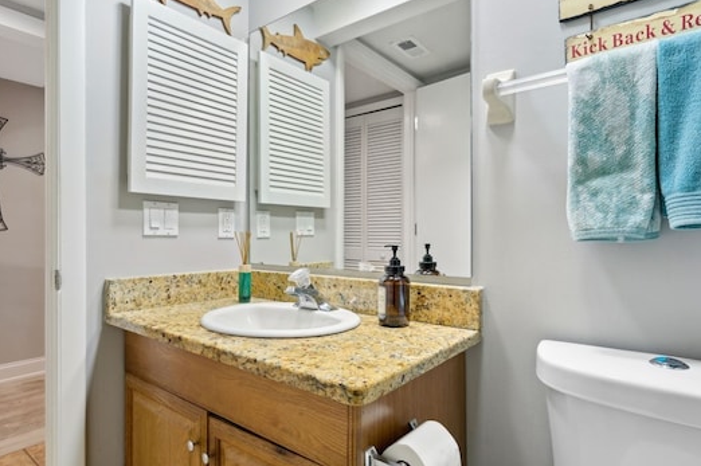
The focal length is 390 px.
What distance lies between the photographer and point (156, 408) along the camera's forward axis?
1.14 metres

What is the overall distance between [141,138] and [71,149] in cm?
20

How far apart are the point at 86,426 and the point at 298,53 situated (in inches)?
58.8

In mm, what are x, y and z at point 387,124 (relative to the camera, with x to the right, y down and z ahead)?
(121, -350, 1251)

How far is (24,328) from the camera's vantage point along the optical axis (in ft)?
10.3

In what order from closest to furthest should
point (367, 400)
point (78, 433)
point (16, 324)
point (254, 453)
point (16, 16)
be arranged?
1. point (367, 400)
2. point (254, 453)
3. point (78, 433)
4. point (16, 16)
5. point (16, 324)

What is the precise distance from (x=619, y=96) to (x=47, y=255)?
156cm

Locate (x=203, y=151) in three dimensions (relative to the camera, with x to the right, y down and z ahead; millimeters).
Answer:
(-550, -308, 1484)

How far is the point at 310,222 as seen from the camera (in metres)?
1.51

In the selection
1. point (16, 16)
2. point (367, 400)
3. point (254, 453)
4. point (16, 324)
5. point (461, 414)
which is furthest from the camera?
point (16, 324)

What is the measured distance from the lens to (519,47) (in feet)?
3.26

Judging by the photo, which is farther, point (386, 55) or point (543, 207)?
point (386, 55)

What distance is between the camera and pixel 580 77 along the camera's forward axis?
31.5 inches

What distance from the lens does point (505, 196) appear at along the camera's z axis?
1000 mm

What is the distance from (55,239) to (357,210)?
918 mm

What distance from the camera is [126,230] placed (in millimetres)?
1329

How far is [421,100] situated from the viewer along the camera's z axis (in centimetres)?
116

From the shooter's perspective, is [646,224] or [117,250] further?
[117,250]

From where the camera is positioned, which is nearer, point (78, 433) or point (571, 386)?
point (571, 386)

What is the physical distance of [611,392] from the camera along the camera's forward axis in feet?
2.19

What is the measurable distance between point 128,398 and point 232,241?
0.66 meters

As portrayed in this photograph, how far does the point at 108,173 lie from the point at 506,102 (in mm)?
1232

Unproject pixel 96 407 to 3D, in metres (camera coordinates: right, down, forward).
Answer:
(-0.81, 0.56, 1.27)
